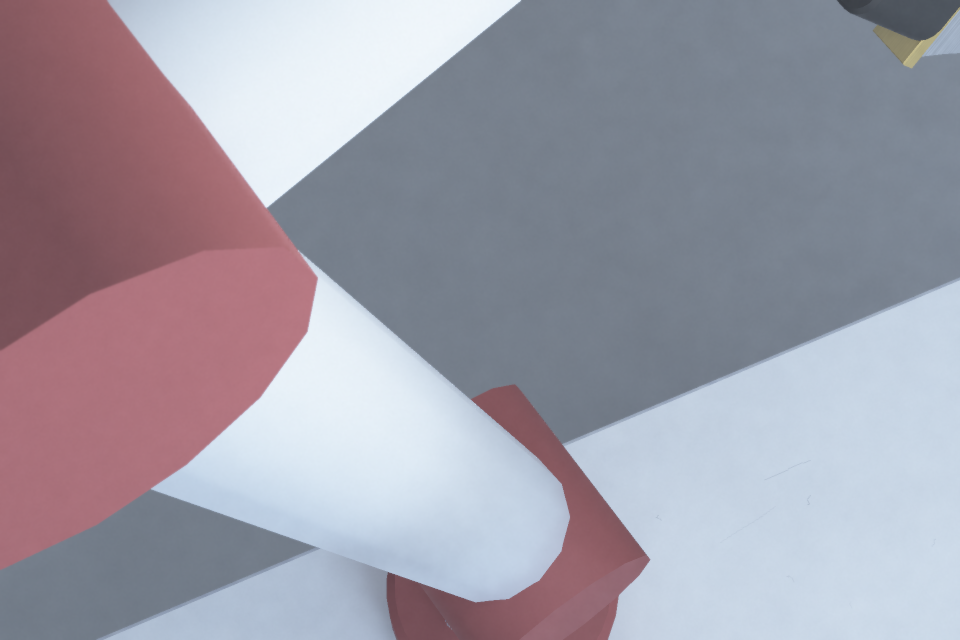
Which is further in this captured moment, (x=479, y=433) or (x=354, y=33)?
(x=479, y=433)

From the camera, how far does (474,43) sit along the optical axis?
189.9 centimetres

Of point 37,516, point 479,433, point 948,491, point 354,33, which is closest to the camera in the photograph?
point 37,516

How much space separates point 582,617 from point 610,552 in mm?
57

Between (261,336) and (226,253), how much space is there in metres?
0.035

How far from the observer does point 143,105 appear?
10.67 inches

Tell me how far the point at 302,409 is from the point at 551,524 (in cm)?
30.8

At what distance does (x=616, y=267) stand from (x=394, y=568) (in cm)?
125.2

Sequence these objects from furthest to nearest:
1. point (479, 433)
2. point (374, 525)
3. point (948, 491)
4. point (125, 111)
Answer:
point (948, 491) > point (479, 433) > point (374, 525) > point (125, 111)

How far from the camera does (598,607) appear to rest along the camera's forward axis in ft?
2.515

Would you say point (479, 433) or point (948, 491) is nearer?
point (479, 433)

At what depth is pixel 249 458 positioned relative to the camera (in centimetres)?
38.1

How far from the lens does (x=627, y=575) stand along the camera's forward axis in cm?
74.4

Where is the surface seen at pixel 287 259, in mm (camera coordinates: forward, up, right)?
(275, 9, -29)

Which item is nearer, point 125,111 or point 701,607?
point 125,111

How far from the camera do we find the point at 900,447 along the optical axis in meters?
0.906

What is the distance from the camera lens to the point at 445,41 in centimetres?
38.6

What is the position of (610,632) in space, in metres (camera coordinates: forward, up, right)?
(0.872, -0.150, 0.063)

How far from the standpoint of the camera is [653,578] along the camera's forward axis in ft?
2.893

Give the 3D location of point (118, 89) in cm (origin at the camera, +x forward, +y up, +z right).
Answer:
(26.9, 3.4, -5.4)

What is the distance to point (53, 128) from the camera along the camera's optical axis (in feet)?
0.844

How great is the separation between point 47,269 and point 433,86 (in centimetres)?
165.3

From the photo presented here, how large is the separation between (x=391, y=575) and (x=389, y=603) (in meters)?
0.013
